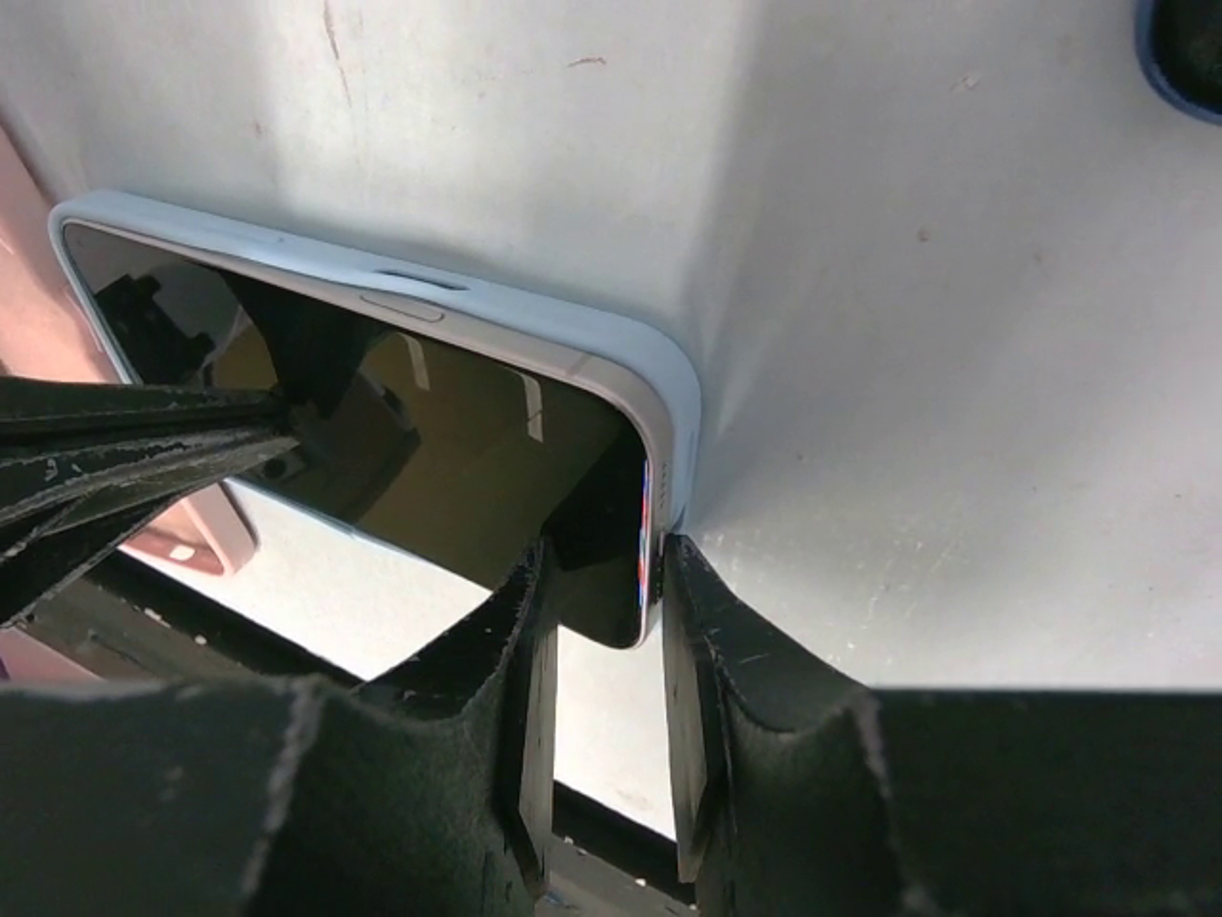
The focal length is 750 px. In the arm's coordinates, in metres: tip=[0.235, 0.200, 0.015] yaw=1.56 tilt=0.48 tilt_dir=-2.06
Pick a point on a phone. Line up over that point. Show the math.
Phone: pixel (489, 419)
Spot straight below the gripper: (613, 547)
Gap right in the image ≈ -0.021 m
Gap up in the image ≈ 0.028 m
Image right, in the arm's axes = (cos(yaw), sin(yaw)) = (cos(1.56), sin(1.56)) = (0.011, 1.000)
Image up, in the arm's axes = (-sin(yaw), cos(yaw)) = (-1.000, 0.011)
Move = gap right * image right + gap up * image up = -0.021 * (0.011, 1.000) + 0.028 * (-1.000, 0.011) = (-0.028, -0.021) m
Goal = tip + move = (0.235, 0.200) + (-0.028, -0.021) = (0.207, 0.179) m
Length of the move = sqrt((-0.028)^2 + (-0.021)^2) = 0.035 m
Lined up before the move (within 0.02 m)? 0.035 >= 0.02, so no
